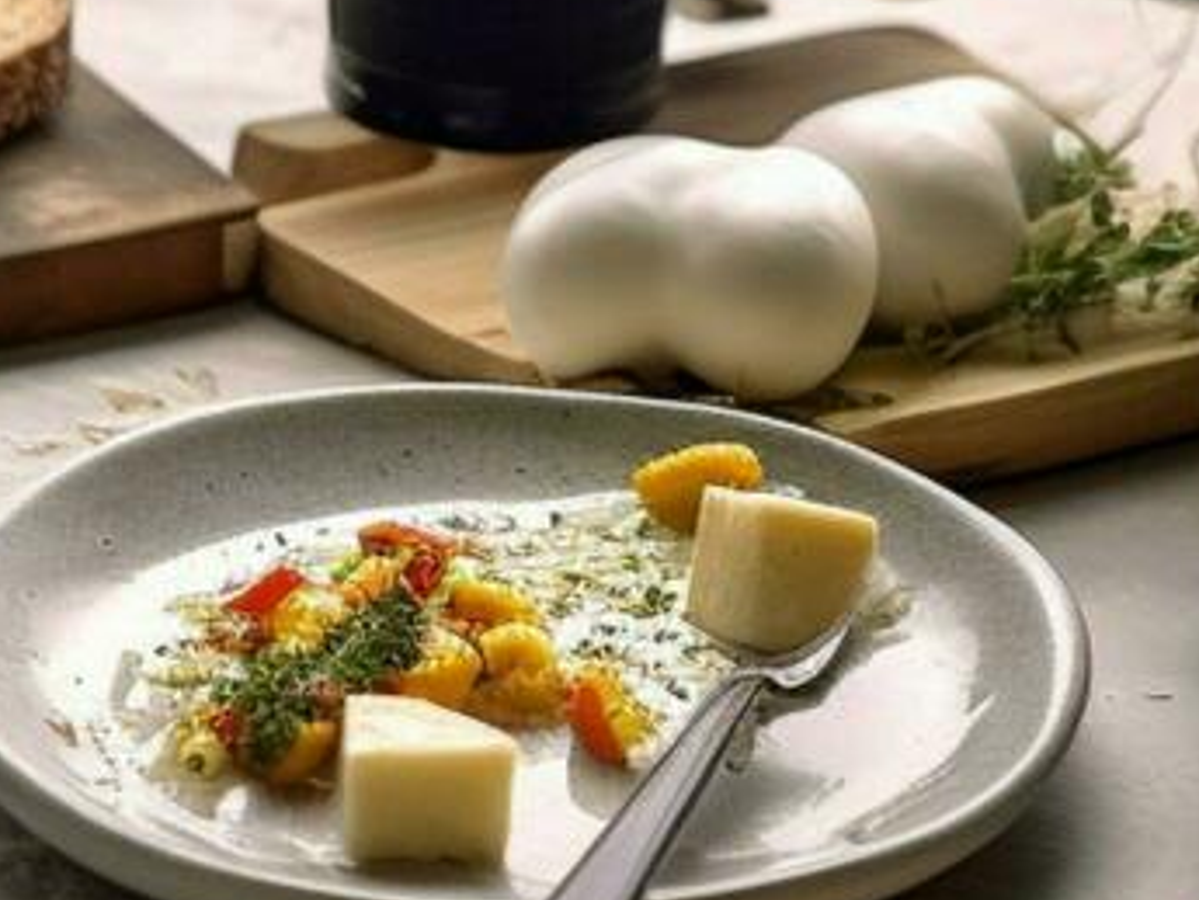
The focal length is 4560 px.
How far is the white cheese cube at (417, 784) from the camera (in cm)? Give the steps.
Opposite edges: (336, 784), (515, 784)
Actual size ≈ 4.3 cm
Size in pixels = 515 - 336 = 179 px
Distance from the camera = focal length * actual size / size in pixels = 4560 * 4.3 / 179 = 109.5 cm
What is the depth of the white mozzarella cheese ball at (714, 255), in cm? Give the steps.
Opposite edges: (500, 272), (881, 272)
Actual size ≈ 11.5 cm
Size in pixels = 881 - 500 = 381 px
Distance from the camera = focal length * actual size / size in pixels = 4560 * 11.5 / 381 = 137.6 cm
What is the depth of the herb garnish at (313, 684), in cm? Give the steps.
Opposite edges: (399, 590), (239, 780)
Actual size ≈ 6.3 cm
Size in pixels = sqrt((399 - 239)^2 + (780 - 590)^2) = 248 px
Distance from the camera = focal length * actual size / size in pixels = 4560 * 6.3 / 248 = 115.8 cm
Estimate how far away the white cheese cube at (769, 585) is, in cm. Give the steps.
Opposite edges: (687, 574), (874, 573)
Actual size ≈ 4.9 cm
Size in pixels = sqrt((874 - 687)^2 + (574 - 573)^2) = 187 px
Distance from the camera = focal length * actual size / size in pixels = 4560 * 4.9 / 187 = 119.5 cm
